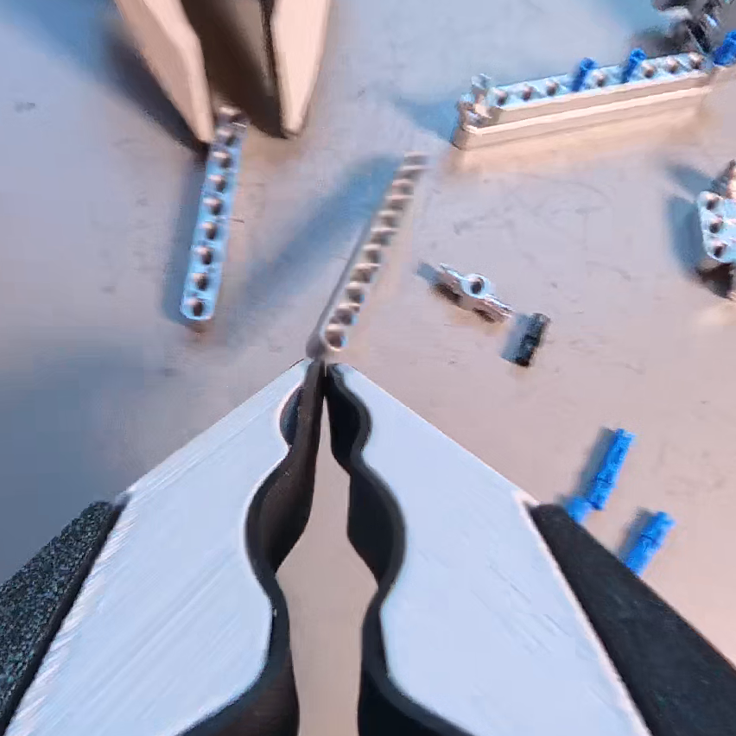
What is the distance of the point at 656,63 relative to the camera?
0.750ft

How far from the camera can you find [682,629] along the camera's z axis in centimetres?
7.8

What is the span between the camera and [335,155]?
0.224 m

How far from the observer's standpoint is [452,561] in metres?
0.085

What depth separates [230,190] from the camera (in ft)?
0.692

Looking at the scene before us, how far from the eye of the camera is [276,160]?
0.221 m

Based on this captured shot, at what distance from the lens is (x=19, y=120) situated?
218mm

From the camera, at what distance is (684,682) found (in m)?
0.071
